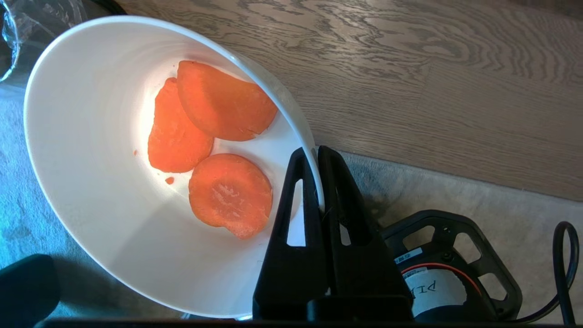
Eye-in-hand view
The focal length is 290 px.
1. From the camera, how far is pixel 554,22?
64.3 centimeters
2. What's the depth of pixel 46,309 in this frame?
103.0 centimeters
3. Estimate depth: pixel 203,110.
12.7 centimeters
